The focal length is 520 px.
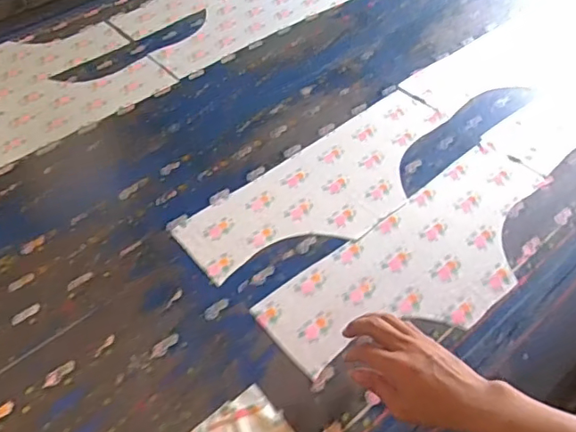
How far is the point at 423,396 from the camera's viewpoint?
515mm

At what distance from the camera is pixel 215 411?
58.2 centimetres

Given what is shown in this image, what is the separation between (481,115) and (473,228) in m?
0.24

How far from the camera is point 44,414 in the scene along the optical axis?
1.898ft

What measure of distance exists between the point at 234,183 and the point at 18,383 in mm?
396

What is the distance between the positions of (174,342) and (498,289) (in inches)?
16.16

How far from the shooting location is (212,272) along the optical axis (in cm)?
69.8

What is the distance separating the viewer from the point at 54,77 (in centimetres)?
99.9

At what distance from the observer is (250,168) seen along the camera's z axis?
2.707 ft

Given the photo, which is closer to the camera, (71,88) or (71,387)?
(71,387)

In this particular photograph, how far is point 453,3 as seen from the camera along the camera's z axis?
1123 mm

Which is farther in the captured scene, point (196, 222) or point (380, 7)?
point (380, 7)

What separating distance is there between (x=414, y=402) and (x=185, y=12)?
0.94 meters

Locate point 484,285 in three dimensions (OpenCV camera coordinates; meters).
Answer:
(0.249, 0.088, 0.683)

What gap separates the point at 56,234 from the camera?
744 millimetres

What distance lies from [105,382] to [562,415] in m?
0.47

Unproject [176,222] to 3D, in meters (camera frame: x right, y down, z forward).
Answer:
(-0.161, 0.009, 0.755)

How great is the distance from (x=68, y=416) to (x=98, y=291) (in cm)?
16.0

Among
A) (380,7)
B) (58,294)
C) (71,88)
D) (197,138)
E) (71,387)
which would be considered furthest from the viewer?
(380,7)

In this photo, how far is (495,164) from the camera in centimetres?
81.6

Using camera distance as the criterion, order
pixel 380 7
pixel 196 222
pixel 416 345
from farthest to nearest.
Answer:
pixel 380 7
pixel 196 222
pixel 416 345

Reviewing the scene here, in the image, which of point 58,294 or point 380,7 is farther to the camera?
point 380,7

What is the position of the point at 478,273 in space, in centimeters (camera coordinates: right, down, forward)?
(24.6, 7.4, 69.4)
